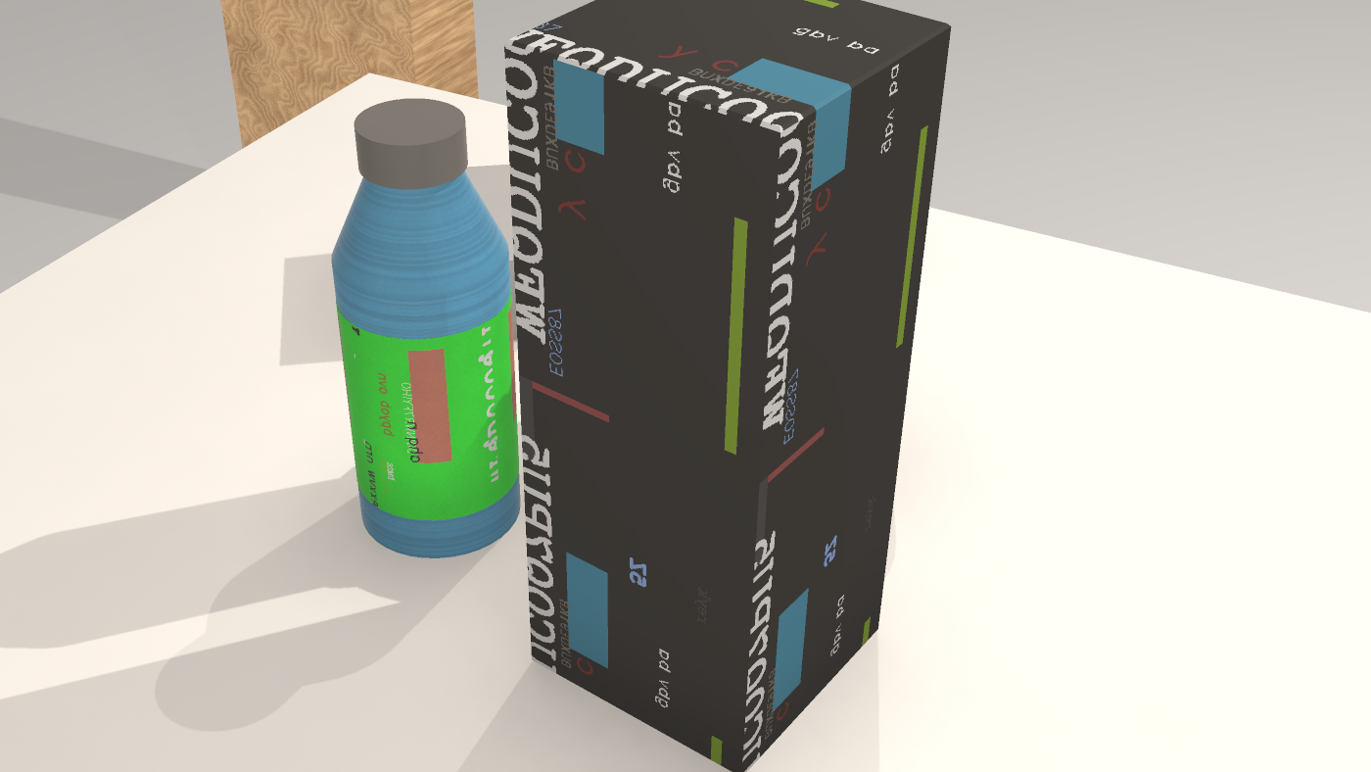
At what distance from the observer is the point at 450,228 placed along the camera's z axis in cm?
43.9

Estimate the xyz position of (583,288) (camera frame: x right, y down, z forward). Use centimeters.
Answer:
(-2.4, -2.3, 37.1)

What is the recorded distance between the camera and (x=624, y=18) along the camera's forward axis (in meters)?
0.362

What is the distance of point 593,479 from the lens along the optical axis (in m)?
0.401

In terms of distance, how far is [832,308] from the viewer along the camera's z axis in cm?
36.5

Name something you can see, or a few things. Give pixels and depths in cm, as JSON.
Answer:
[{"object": "box", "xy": [716, 343], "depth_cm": 35.4}]

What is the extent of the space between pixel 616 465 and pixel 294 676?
0.408ft

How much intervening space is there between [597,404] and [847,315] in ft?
0.210

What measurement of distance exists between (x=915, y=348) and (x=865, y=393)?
0.202 meters

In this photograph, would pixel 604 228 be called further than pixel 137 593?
No

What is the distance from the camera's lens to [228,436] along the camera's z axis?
1.775 feet

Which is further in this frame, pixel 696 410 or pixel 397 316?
pixel 397 316

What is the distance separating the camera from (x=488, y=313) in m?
0.454

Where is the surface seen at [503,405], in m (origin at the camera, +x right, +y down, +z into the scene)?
(-0.054, 0.006, 0.477)

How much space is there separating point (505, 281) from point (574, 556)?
0.087 m

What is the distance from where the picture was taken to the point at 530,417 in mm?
405

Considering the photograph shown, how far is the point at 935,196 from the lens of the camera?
7.049 feet
